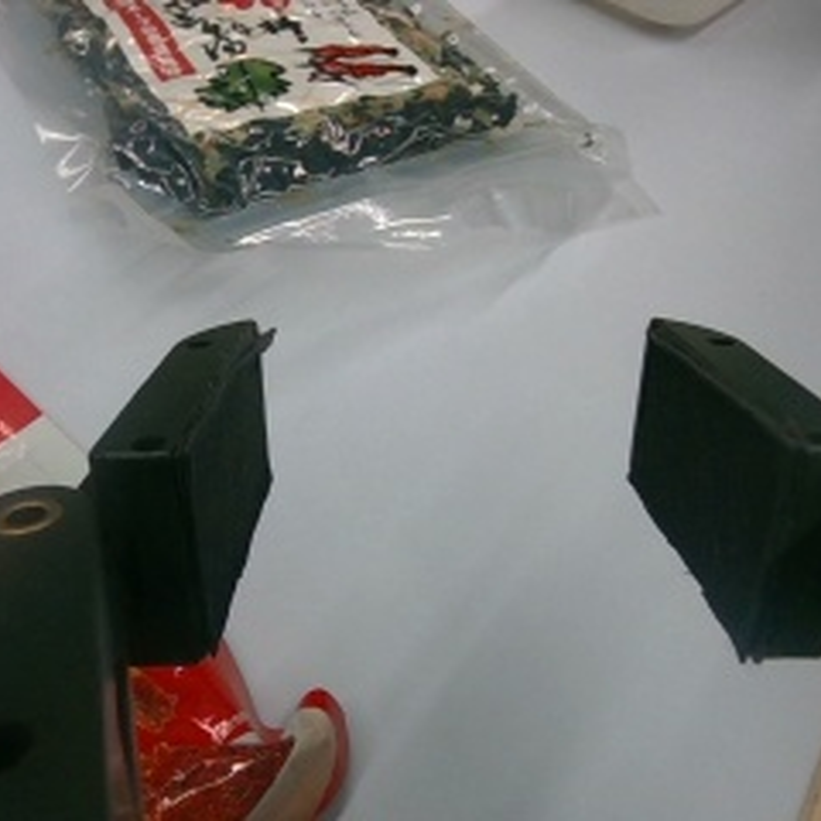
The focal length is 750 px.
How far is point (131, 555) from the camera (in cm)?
7.9
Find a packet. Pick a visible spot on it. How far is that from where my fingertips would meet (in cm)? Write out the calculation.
Where the fingertips would meet: at (440, 378), depth ≈ 10.8 cm
Packet: at (244, 107), depth ≈ 24.7 cm
Forward = object depth - fingertip depth = 24.7 - 10.8 = 13.9 cm
Right of the fingertips ≈ -5.9 cm
Down from the fingertips ≈ -9.7 cm
Straight-line distance = sqrt(forward^2 + right^2 + down^2) = sqrt(13.9^2 + (-5.9)^2 + (-9.7)^2) = 17.9 cm
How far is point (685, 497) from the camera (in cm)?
9.8
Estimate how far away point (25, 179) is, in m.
0.241
